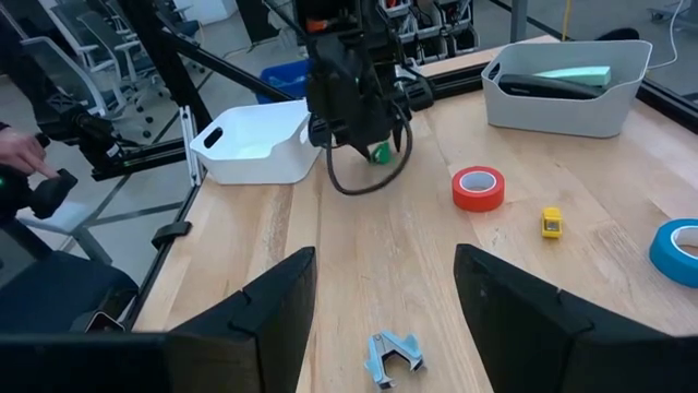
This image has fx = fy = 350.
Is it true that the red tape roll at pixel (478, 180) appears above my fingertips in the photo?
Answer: yes
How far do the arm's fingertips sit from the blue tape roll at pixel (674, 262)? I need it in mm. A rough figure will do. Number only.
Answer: 336
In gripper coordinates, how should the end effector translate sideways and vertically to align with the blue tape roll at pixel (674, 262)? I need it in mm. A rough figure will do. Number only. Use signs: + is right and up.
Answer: 271, -102
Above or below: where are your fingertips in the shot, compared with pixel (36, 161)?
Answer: below
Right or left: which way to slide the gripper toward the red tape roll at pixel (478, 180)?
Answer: right
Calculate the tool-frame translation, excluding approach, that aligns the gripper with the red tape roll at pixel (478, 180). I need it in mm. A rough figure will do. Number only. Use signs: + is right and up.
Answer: 149, -78
